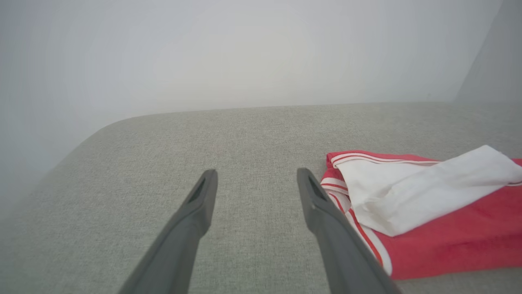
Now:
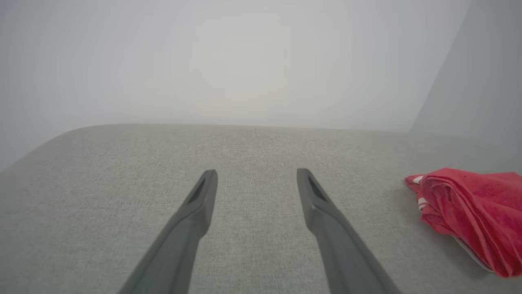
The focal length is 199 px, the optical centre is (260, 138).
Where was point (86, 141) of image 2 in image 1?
[128, 132]
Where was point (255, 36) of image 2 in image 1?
[283, 9]
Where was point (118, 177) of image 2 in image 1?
[166, 163]
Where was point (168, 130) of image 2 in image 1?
[204, 116]
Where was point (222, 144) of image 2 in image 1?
[262, 126]
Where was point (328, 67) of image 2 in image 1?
[363, 36]
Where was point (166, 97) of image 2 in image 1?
[195, 84]
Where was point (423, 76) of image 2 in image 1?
[471, 37]
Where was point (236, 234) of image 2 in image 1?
[297, 214]
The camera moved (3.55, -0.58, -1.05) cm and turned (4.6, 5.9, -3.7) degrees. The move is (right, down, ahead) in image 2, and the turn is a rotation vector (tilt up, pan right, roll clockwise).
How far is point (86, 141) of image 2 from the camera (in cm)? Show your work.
Match in image 1: (128, 132)
Lens distortion: too large to triangulate
Depth by eye ≈ 35.9 cm
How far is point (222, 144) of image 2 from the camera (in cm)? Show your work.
Match in image 1: (262, 126)
Lens distortion: small
With the camera's turn undone = (262, 126) rotated by (-4.6, -5.9, 3.7) degrees = (242, 141)
Shift in x = 242 - 222 = 20 px
Pixels from centre = 242 - 260 = -18 px
Depth = (focal length × move right - pixels from centre × move ahead) / shift = (199 × 3.55 - (-18) × (-1.05)) / 20 = (706.45 - 18.9) / 20 = 687.55 / 20 = 34.4 cm
